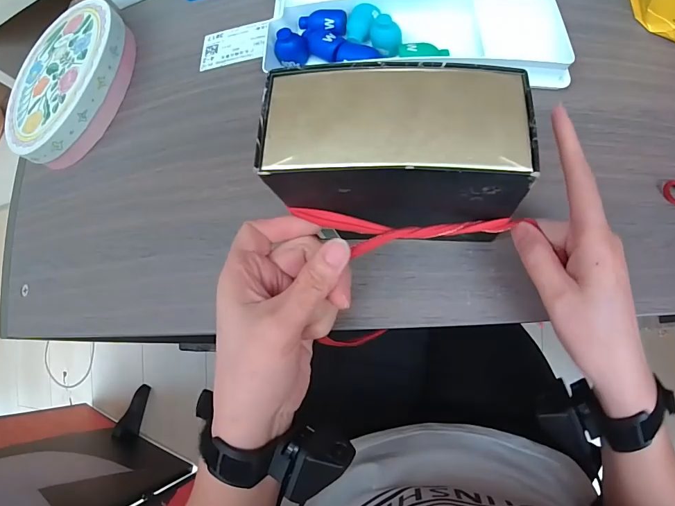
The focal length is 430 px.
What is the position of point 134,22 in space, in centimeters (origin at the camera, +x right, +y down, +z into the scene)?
(-26.7, -31.3, 45.7)

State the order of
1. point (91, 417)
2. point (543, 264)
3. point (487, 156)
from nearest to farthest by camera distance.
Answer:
point (487, 156), point (543, 264), point (91, 417)

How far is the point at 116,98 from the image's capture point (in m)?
0.396

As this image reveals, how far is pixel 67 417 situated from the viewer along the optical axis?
3.058 ft

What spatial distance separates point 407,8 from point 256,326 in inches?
11.74

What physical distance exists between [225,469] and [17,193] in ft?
1.421

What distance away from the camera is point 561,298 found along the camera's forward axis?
0.699 feet

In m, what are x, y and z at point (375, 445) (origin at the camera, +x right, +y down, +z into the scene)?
(0.032, 0.165, 0.340)

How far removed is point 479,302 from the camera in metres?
0.296

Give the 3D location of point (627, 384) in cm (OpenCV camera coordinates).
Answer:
(17.2, 7.3, 20.2)

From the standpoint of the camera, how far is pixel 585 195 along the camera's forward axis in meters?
0.209

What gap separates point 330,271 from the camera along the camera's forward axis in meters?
0.232

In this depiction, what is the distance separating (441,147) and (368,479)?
0.269 m

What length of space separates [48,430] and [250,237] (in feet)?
3.323

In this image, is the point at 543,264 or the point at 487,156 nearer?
the point at 487,156

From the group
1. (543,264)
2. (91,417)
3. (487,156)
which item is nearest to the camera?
(487,156)

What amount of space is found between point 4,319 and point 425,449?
485mm

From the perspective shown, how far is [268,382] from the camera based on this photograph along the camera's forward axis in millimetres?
219

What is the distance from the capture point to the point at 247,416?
21.8cm

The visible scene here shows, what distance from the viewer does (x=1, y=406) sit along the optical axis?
107.2 centimetres

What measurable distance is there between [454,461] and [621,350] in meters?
0.172
